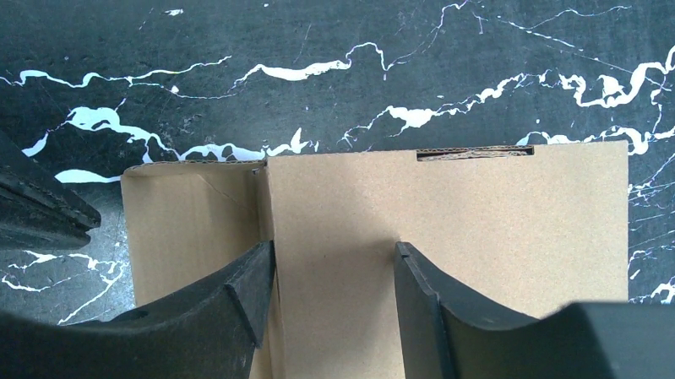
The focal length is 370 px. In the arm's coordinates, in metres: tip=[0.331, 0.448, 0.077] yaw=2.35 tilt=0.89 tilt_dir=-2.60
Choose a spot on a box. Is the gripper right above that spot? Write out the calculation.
Box: pixel (511, 213)
Where the gripper would land: (332, 249)
Gap right in the image ≈ 0.077 m
Gap up in the image ≈ 0.014 m
Image right, in the arm's axes = (cos(yaw), sin(yaw)) = (cos(2.35), sin(2.35)) = (-0.703, 0.711)
Image up, in the arm's axes = (-sin(yaw), cos(yaw)) = (-0.711, -0.703)
Move = gap right * image right + gap up * image up = 0.077 * (-0.703, 0.711) + 0.014 * (-0.711, -0.703) = (-0.064, 0.045) m
Goal = tip + move = (0.331, 0.448) + (-0.064, 0.045) = (0.267, 0.493) m
Distance to move = sqrt((-0.064)^2 + 0.045^2) = 0.078 m
Lined up (within 0.02 m)? 0.078 >= 0.02, so no
